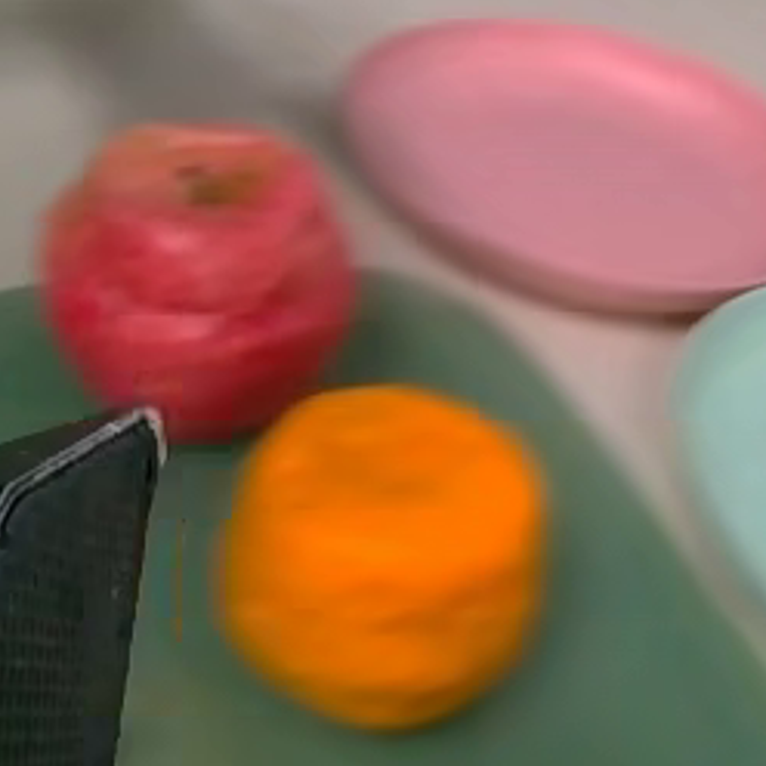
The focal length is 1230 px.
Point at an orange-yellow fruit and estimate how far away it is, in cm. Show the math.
Pixel: (387, 532)
Edge pixels: (344, 722), (426, 393)
Size in pixels = sqrt((426 - 344)^2 + (722 - 393)^2) = 339 px
Real size ≈ 7.3 cm
Depth = focal length * real size / size in pixels = 1230 * 7.3 / 339 = 26.5 cm
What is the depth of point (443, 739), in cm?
27.2
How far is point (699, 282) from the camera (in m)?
0.436
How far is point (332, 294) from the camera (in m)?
0.314
